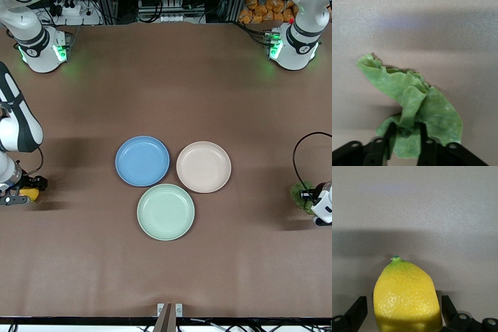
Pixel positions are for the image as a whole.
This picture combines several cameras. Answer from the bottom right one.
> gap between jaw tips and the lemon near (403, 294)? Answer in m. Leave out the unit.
0.067
